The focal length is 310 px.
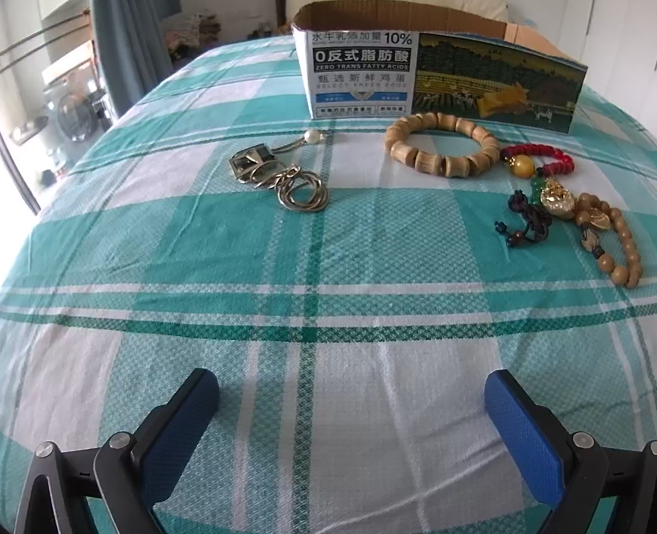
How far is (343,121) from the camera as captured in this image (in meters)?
0.244

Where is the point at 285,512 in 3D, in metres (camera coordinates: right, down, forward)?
(-0.016, 0.080, 0.080)

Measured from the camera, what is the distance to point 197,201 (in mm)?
185

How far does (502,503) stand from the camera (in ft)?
0.239

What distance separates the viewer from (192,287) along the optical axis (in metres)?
0.142

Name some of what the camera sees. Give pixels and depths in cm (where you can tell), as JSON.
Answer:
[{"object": "red bead bracelet", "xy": [542, 160]}, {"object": "wooden barrel-bead bracelet", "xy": [443, 145]}, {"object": "teal plaid bedspread", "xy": [354, 262], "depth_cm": 14.5}, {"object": "metal keychain", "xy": [277, 176], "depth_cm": 18.4}, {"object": "open cardboard box", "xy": [435, 74], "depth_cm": 21.4}]

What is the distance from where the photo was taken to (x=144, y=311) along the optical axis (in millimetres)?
135

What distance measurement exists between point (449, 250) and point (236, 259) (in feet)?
0.345

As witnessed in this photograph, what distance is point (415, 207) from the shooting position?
0.548 feet

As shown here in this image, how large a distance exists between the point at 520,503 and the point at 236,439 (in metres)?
0.105

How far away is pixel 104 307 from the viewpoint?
0.137 m

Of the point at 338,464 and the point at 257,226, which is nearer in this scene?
the point at 338,464

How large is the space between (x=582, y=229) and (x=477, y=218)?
7.6cm

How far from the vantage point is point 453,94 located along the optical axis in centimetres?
22.8

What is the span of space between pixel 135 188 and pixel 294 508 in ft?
0.766

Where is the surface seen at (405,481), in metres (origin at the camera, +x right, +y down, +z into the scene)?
(0.025, 0.071, 0.084)

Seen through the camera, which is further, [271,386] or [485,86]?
[485,86]

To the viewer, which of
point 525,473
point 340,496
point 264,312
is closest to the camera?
point 525,473
